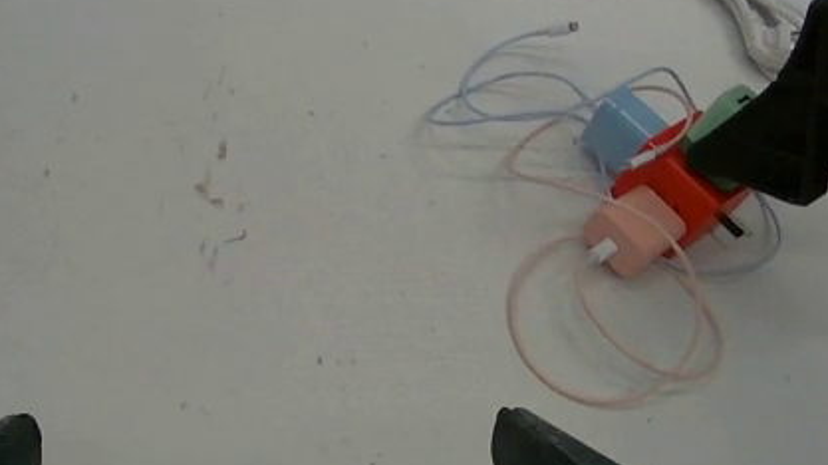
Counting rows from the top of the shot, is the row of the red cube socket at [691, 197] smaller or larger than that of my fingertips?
smaller
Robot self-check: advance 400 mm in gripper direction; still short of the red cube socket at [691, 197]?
no
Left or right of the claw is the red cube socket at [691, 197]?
right
